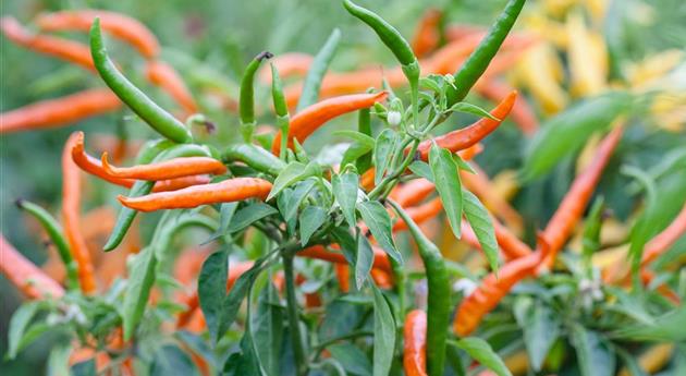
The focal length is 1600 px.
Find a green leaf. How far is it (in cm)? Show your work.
Position in the image: (572, 131)
Opposite edges: (522, 168), (627, 93)
Apparent size = sqrt((627 - 522)^2 + (168 - 93)^2) = 129 px
True size: about 6.2 cm
Distance from the camera = focal length * true size / apparent size = 1600 * 6.2 / 129 = 76.9 cm
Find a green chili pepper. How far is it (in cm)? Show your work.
Position in the image: (134, 93)
Opposite edges: (90, 26), (180, 142)
Apparent size = sqrt((180 - 90)^2 + (142 - 26)^2) = 147 px
True size: about 5.5 cm
Distance from the camera = focal length * true size / apparent size = 1600 * 5.5 / 147 = 59.9 cm
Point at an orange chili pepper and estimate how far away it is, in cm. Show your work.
Position in the image: (74, 217)
Opposite edges: (72, 133), (85, 292)
Apparent size = sqrt((85 - 72)^2 + (292 - 133)^2) = 160 px
True size: about 7.4 cm
Distance from the camera = focal length * true size / apparent size = 1600 * 7.4 / 160 = 74.0 cm
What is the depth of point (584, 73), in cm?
97.5
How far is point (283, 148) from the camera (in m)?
0.62
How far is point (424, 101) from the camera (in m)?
0.60
